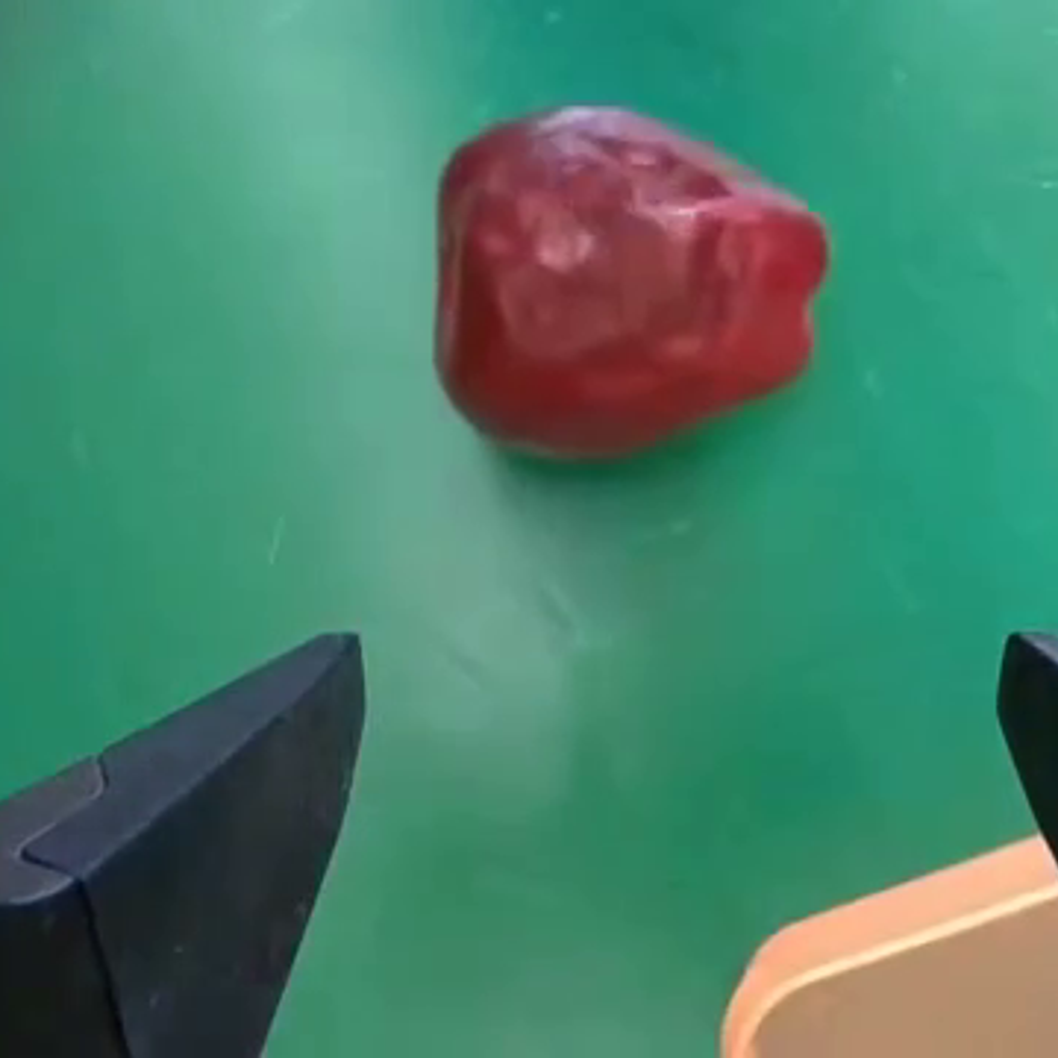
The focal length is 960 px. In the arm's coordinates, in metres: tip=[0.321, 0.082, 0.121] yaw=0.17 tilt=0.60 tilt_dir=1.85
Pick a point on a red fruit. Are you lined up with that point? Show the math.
Red fruit: at (630, 260)
Going straight down, the gripper lands at: (704, 733)
Error right in the image ≈ -0.013 m
Error up in the image ≈ 0.088 m
Image right, in the arm's axes = (cos(yaw), sin(yaw)) = (cos(0.17), sin(0.17)) = (0.986, 0.169)
Image up, in the arm's axes = (-sin(yaw), cos(yaw)) = (-0.169, 0.986)
Move = error right × image right + error up × image up = -0.013 × (0.986, 0.169) + 0.088 × (-0.169, 0.986) = (-0.028, 0.085) m
Goal = tip + move = (0.321, 0.082) + (-0.028, 0.085) = (0.293, 0.167) m
Length of the move = √((-0.028)² + 0.085²) = 0.089 m
Lined up (within 0.02 m)? 0.089 ≥ 0.02, so no
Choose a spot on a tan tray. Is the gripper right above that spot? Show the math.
Tan tray: at (950, 968)
Going straight down, the gripper lands at: (704, 733)
Error right in the image ≈ 0.056 m
Error up in the image ≈ -0.052 m
Image right, in the arm's axes = (cos(yaw), sin(yaw)) = (cos(0.17), sin(0.17)) = (0.986, 0.169)
Image up, in the arm's axes = (-sin(yaw), cos(yaw)) = (-0.169, 0.986)
Move = error right × image right + error up × image up = 0.056 × (0.986, 0.169) + (-0.052) × (-0.169, 0.986) = (0.064, -0.042) m
Goal = tip + move = (0.321, 0.082) + (0.064, -0.042) = (0.385, 0.040) m
Length of the move = √(0.064² + (-0.042)²) = 0.077 m
Lined up (within 0.02 m)? 0.077 ≥ 0.02, so no
